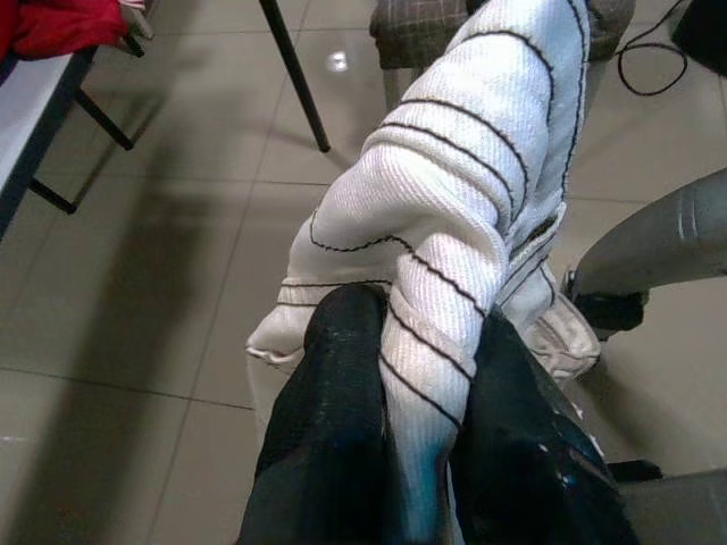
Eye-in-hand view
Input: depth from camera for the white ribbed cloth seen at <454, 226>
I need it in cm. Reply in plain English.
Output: About 6.8 cm.
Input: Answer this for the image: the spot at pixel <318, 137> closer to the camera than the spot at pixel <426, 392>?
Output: No.
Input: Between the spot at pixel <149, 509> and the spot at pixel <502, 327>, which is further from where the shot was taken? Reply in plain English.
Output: Probably the spot at pixel <149, 509>.
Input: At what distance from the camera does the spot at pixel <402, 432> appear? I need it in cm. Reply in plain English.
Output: It's roughly 6.0 cm from the lens.
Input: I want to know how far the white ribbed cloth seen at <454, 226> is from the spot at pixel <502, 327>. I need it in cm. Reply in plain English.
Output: Looks like 2.0 cm.
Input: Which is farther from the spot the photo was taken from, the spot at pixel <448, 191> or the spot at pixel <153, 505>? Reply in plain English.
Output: The spot at pixel <153, 505>, I'd say.
